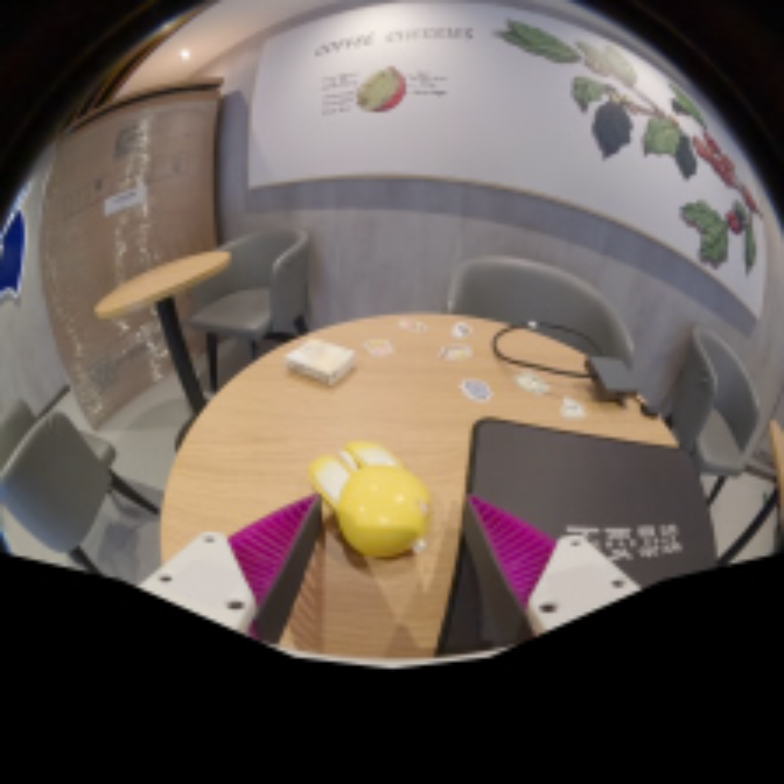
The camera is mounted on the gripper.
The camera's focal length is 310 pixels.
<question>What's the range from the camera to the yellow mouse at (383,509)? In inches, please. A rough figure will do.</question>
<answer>approximately 6 inches</answer>
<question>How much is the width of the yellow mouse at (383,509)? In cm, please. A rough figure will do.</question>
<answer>approximately 5 centimetres</answer>
